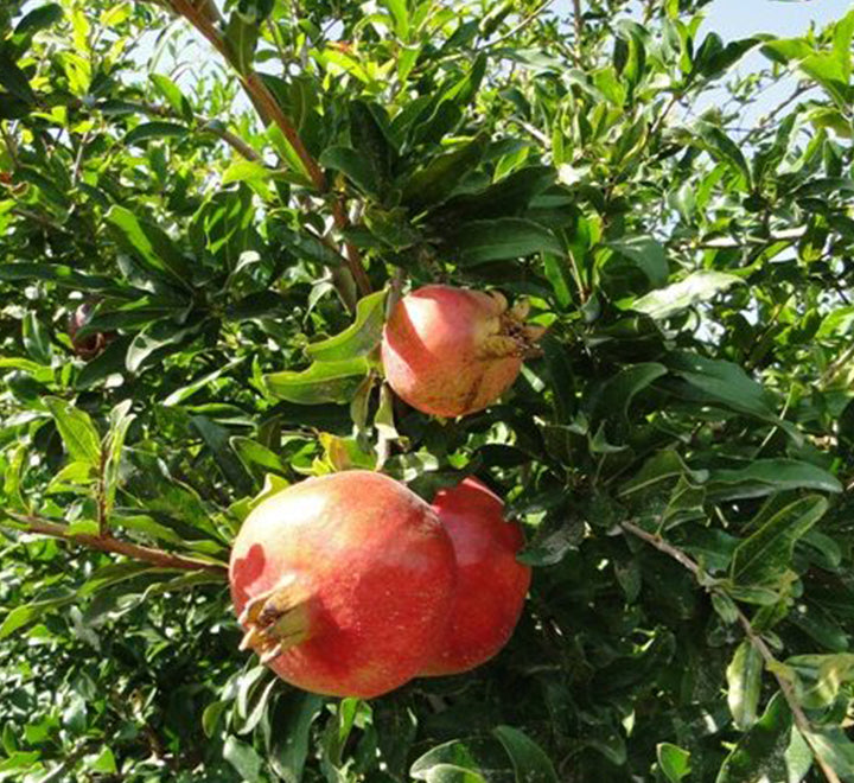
Query: Could you check which is nearer to the camera, the large red pomegranate at column 343, row 583 or the green leaf at column 770, row 478? Answer in JSON.
Result: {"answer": "large red pomegranate"}
Query: Looking at this photo, would you say the thin twig at column 743, row 241 is nearer to the camera than the glossy green leaf at column 501, row 241? Answer in JSON.
Result: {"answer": false}
Query: I'd like to know the distance between the large red pomegranate at column 343, row 583 and the thin twig at column 743, row 241. Answer in centimetres. Answer in JSON.
Result: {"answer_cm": 47.2}
Query: Could you figure out which of the point at column 126, row 626 and the dried calyx tip at column 275, row 619 is farther away? Answer in JSON.
Result: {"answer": "point at column 126, row 626"}
Query: Calculate the distance from the green leaf at column 770, row 478 to the glossy green leaf at column 501, row 241. Answer in centimetres. Answer in JSON.
Result: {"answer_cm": 16.2}
